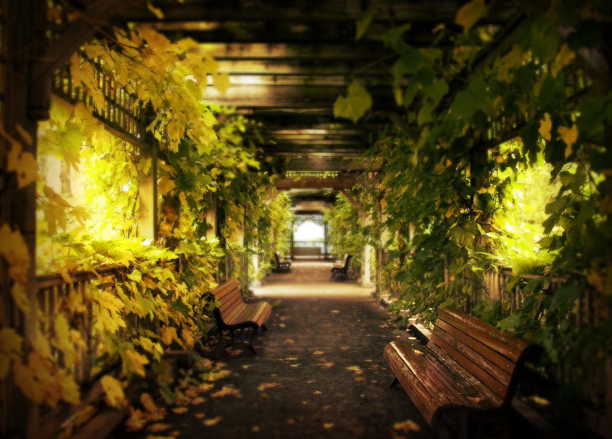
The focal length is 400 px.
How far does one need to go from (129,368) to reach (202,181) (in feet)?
6.69

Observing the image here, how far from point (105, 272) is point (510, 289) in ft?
9.58

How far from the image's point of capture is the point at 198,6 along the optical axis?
2.51 meters

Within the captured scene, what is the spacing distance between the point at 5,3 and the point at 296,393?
318 centimetres

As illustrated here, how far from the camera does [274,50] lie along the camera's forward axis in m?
3.37

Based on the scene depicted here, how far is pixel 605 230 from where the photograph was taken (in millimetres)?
1607

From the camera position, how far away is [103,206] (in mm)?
4203

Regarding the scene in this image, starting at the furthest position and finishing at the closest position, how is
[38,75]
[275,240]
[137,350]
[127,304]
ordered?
[275,240] → [137,350] → [127,304] → [38,75]

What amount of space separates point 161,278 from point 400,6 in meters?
2.68

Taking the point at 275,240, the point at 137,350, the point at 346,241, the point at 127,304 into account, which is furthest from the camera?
the point at 275,240

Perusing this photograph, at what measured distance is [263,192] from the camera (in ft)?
27.2

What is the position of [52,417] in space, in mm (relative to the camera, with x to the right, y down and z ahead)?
(-1306, 1017, 2059)

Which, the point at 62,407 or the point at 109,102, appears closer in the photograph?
the point at 62,407

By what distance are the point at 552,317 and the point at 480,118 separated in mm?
1360

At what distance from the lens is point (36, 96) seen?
1.83 meters

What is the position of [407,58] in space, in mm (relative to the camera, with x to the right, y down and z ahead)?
(407, -648, 1606)

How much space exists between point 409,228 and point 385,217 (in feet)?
10.4

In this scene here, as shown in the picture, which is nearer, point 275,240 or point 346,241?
point 346,241

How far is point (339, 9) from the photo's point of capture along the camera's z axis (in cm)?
249

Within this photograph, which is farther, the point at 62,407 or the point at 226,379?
the point at 226,379

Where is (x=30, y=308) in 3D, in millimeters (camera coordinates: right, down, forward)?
(-1261, 408, 1832)

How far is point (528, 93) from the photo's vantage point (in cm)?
254

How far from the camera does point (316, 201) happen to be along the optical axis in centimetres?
1862
